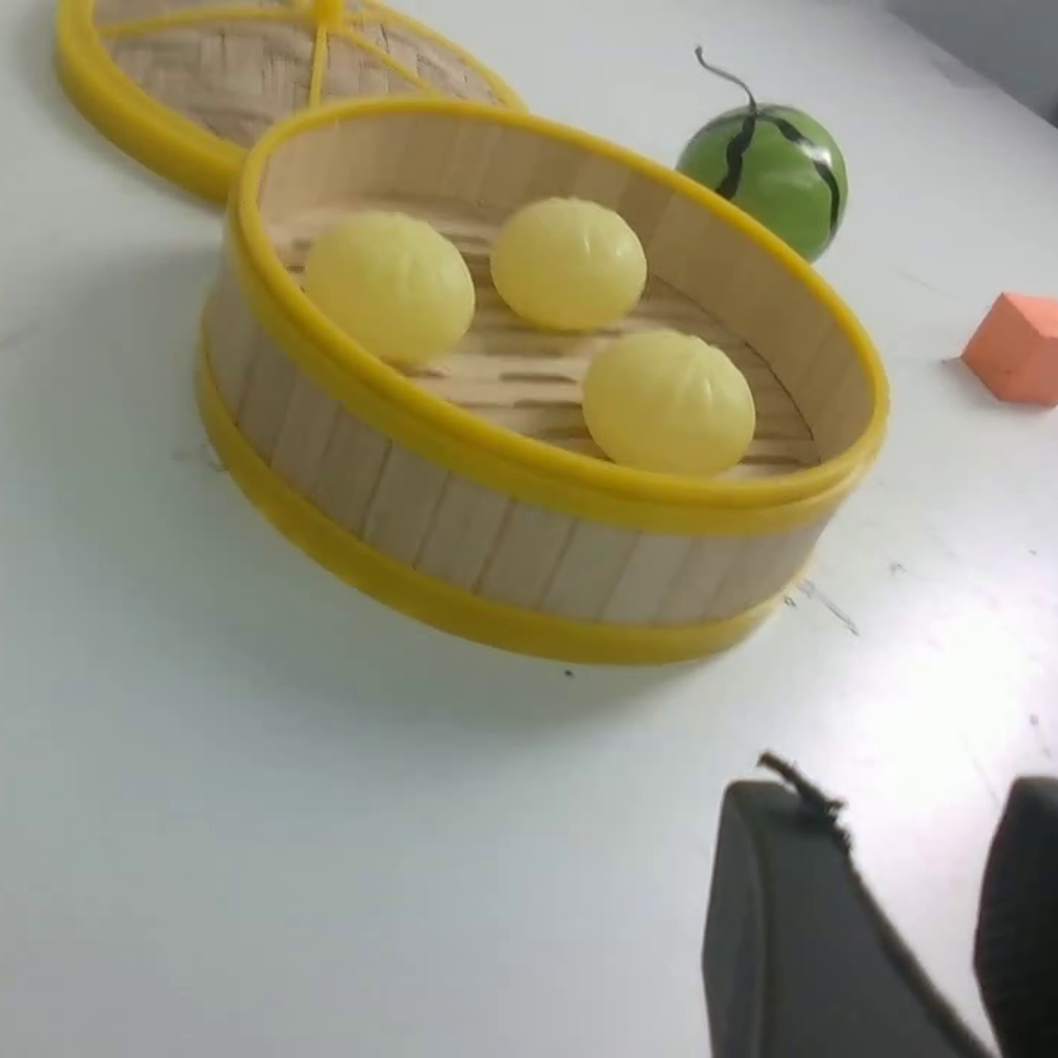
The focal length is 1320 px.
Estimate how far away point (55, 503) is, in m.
0.378
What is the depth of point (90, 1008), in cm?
27.2
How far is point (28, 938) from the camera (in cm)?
28.0
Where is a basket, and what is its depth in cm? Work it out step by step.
Position in the image: (429, 475)
Edge pixels: (222, 265), (835, 510)
Size in the image = sqrt((835 - 222)**2 + (510 - 265)**2) = 660 px
True size ~ 19.5 cm
Depth = focal length * true size / size in the image = 1320 * 19.5 / 660 = 39.0 cm
